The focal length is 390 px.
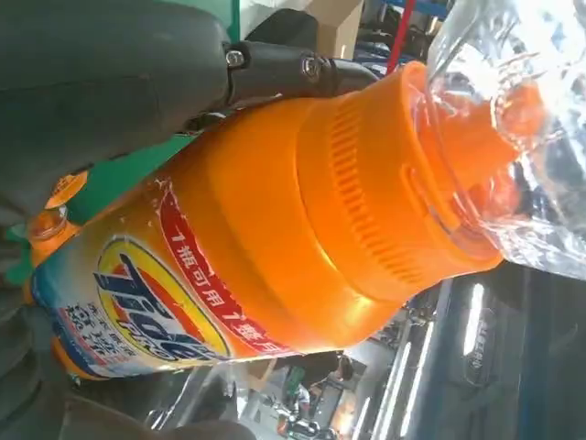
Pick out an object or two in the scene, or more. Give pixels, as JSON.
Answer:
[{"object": "bottle", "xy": [270, 238]}]

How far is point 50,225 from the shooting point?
1.560ft

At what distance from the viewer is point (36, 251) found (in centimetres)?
49.3

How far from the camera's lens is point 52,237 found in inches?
19.06

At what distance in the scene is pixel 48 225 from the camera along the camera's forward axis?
0.474m
